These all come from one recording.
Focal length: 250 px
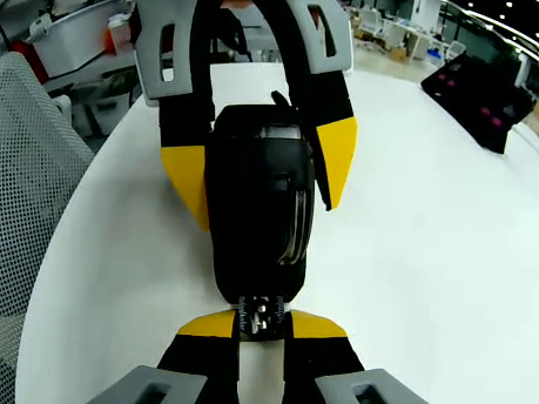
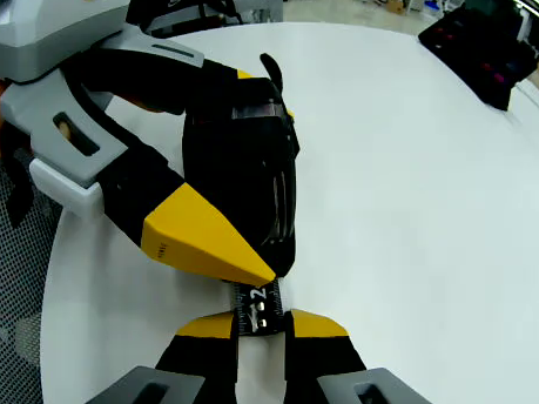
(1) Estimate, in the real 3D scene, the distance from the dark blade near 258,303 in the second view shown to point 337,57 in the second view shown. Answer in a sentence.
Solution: They're about 0.307 m apart.
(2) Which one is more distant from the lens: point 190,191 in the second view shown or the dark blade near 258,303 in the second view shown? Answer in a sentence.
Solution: The more distant is the dark blade near 258,303 in the second view shown.
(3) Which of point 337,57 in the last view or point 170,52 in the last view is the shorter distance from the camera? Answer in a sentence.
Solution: I'd say point 170,52 in the last view.
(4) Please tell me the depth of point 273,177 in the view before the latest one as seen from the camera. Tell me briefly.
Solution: Roughly 0.093 m from the viewpoint.
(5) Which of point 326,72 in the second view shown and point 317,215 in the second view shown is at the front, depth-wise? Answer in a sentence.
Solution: The nearer one is point 317,215 in the second view shown.
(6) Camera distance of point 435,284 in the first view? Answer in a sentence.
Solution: The depth is 0.145 m.
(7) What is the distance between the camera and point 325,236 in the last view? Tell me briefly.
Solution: Approximately 0.157 m.
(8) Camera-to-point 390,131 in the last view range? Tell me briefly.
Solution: 0.206 m, roughly.
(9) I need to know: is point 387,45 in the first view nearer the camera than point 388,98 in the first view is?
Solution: No.
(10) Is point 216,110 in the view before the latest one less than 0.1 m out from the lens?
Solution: No.
